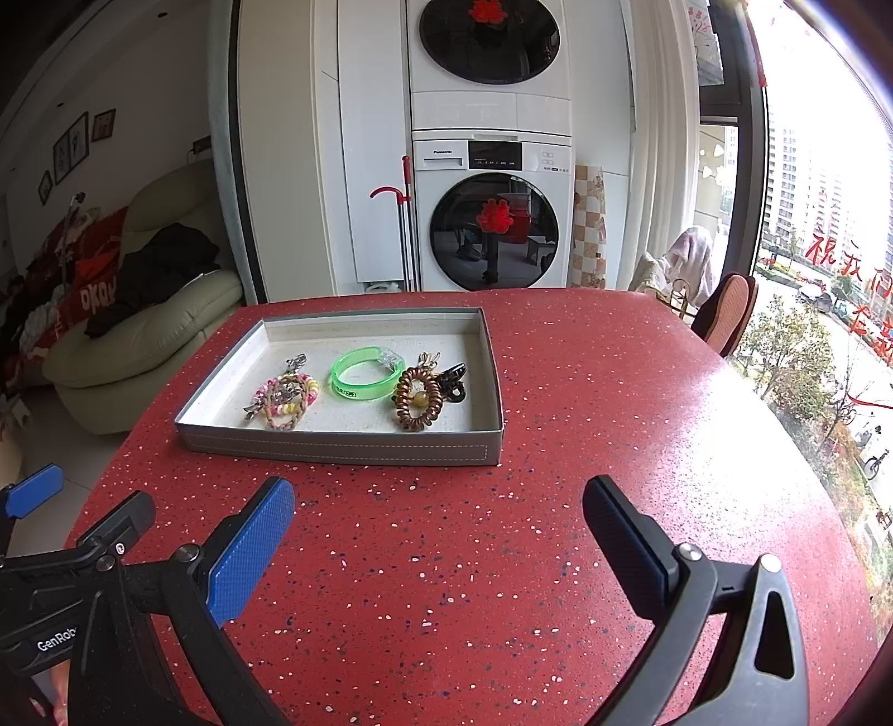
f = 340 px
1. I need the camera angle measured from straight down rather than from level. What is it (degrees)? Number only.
57
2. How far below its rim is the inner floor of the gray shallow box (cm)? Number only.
3.1
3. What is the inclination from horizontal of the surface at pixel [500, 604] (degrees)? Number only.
0
